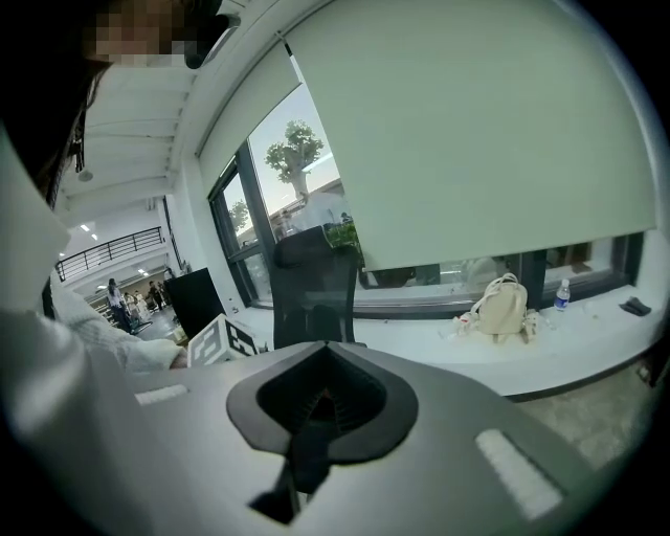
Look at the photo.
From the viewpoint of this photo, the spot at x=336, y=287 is 68.4 cm away.
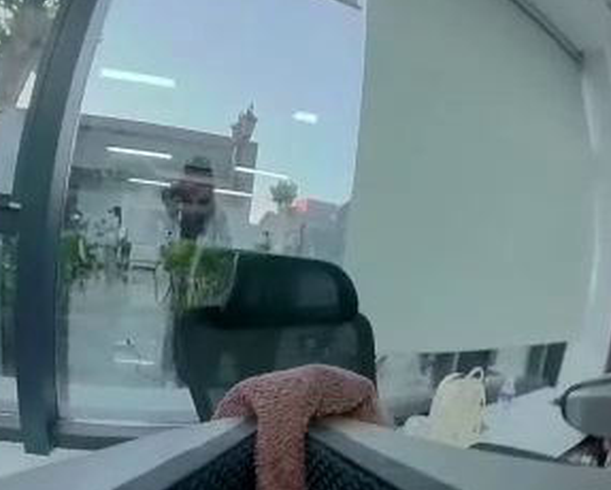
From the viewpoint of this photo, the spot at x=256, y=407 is 9.5 cm away.
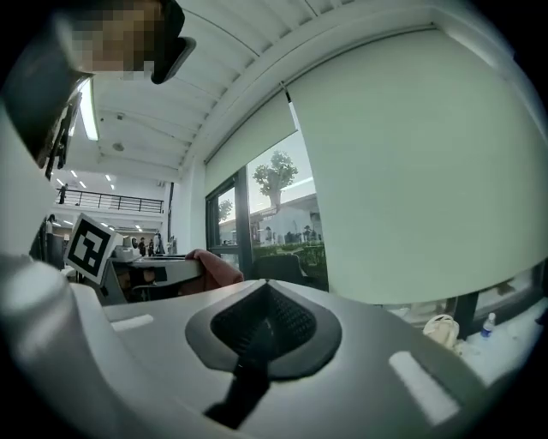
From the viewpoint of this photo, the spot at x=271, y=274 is 72.7 cm away.
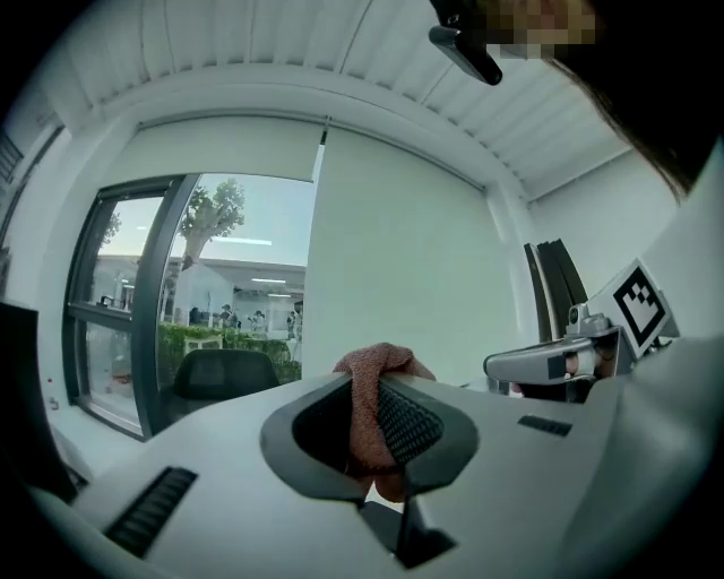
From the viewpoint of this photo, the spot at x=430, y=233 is 105.4 cm away.
